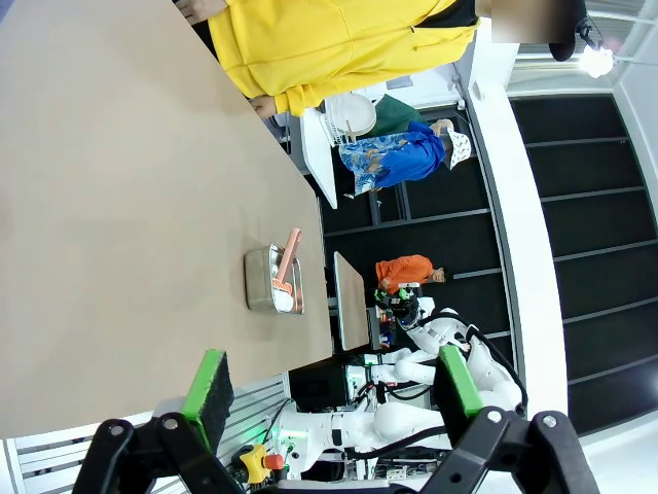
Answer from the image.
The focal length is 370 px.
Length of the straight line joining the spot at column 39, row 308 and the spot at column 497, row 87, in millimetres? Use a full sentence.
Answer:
The estimated distance from the spot at column 497, row 87 to the spot at column 39, row 308 is 5994 mm.
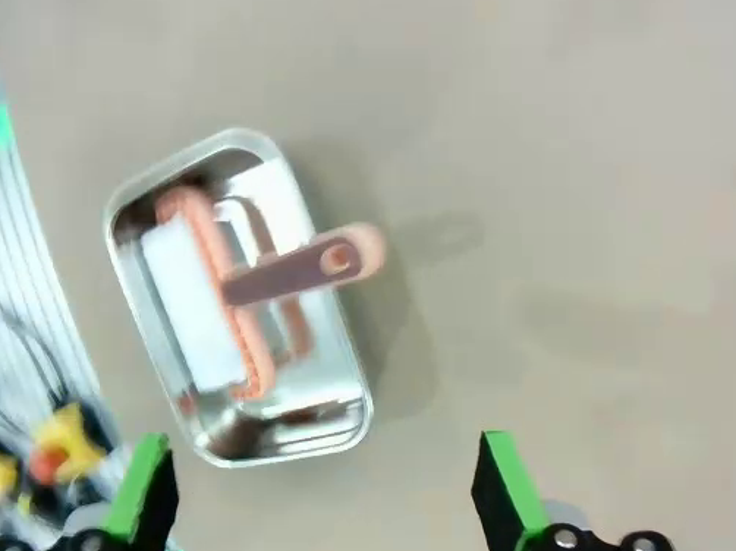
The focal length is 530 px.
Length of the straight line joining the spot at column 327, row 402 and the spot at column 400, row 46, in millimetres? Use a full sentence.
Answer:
The estimated distance from the spot at column 400, row 46 to the spot at column 327, row 402 is 226 mm.
